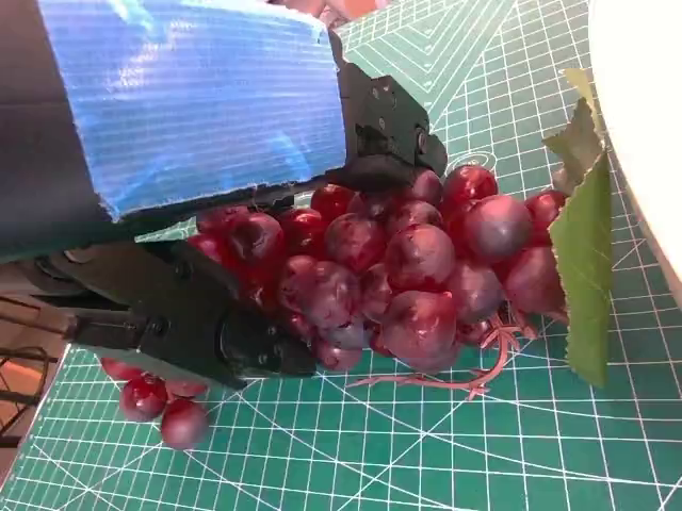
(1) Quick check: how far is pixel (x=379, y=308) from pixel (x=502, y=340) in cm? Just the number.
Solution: 4.6
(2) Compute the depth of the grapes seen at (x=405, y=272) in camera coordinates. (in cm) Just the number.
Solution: 10.6
